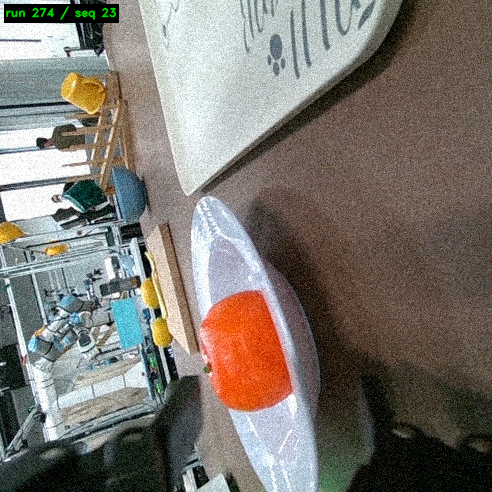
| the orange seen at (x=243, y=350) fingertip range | 6.5 centimeters |
